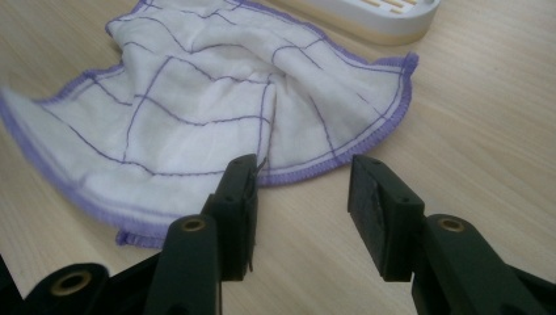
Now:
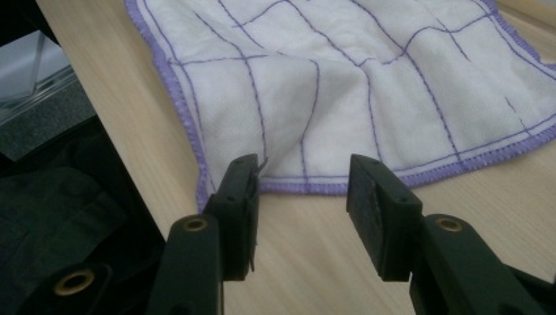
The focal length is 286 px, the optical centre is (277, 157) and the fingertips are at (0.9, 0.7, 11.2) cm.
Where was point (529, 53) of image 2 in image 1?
[358, 61]
